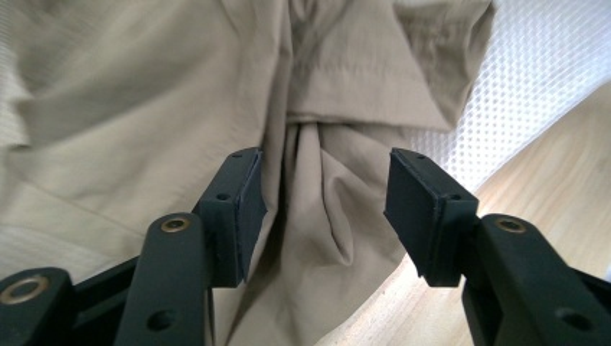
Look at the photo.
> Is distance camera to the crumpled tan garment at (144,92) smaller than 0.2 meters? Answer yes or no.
yes
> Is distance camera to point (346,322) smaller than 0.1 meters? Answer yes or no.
no
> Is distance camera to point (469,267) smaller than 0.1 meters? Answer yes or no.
yes
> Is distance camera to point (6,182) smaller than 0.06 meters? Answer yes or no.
no
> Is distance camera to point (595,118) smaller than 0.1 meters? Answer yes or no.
no
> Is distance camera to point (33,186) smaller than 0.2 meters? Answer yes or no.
yes
